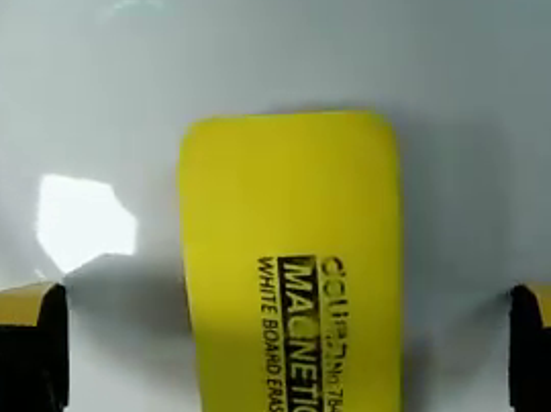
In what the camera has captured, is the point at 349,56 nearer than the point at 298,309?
No

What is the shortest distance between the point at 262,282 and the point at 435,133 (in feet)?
0.21

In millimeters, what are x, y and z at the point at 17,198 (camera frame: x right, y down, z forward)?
(-84, 2, 123)

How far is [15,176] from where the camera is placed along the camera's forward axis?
12.2cm

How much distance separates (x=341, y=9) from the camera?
0.379 feet

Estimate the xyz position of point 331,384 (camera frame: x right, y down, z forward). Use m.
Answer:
(0.013, 0.043, 0.096)

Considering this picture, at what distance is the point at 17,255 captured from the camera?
0.12m

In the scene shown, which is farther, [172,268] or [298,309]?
[172,268]

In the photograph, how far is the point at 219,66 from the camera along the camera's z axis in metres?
0.12

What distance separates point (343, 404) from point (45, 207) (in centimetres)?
10.2

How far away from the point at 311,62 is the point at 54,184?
87 mm

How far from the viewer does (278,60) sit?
0.12 m

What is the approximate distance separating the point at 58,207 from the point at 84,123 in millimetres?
28

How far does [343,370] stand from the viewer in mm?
96

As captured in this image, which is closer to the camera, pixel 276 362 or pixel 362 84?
pixel 276 362

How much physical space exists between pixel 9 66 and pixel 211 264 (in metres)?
0.10

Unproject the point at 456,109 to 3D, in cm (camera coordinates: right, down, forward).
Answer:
(5.3, -2.7, 11.6)

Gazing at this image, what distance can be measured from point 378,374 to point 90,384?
9.1cm

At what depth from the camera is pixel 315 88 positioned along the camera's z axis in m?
0.12

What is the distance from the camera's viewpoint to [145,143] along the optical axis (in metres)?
0.12

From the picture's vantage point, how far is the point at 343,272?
94 mm
